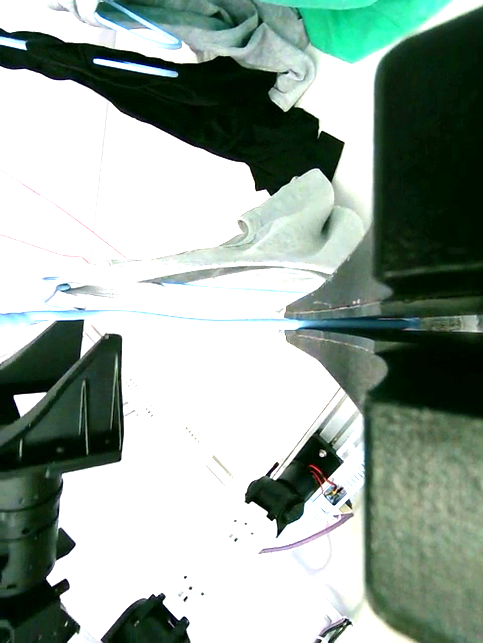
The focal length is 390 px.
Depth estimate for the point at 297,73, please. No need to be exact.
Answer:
51 centimetres.
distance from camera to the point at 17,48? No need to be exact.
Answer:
28 centimetres.
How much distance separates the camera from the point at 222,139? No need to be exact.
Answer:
60 centimetres.
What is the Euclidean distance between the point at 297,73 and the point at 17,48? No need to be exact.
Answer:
34 centimetres.
